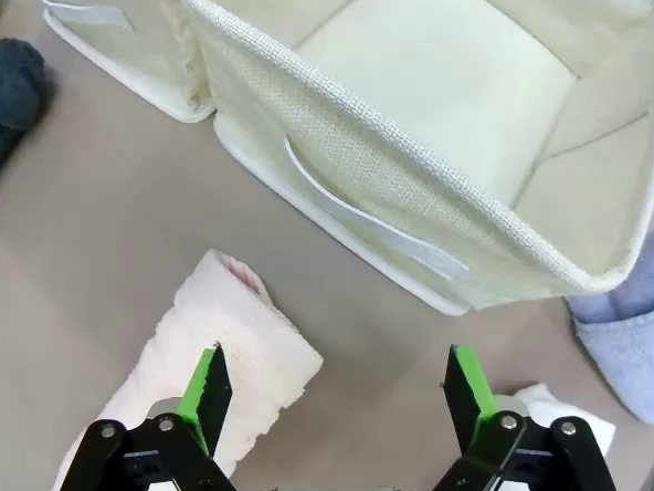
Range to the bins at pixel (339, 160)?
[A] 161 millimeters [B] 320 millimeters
A
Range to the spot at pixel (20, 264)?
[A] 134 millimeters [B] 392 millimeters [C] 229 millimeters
C
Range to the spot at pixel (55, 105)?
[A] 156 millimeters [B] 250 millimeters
B
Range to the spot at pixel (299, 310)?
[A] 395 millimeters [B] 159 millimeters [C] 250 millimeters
C
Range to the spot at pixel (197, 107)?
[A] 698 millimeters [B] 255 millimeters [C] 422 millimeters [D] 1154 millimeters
B
